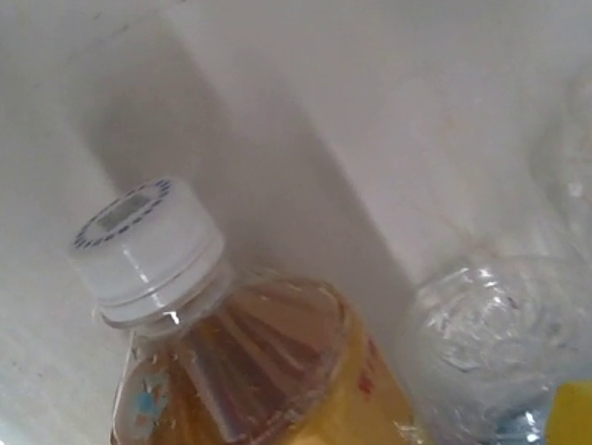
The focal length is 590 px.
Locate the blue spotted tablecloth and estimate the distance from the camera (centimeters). no blue spotted tablecloth visible
Point to a gold-labelled tea bottle. (258, 432)
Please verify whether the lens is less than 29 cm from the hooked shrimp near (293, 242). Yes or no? hooked shrimp not visible
Determine whether pixel (41, 0) or pixel (333, 61) is closer to the camera. pixel (41, 0)
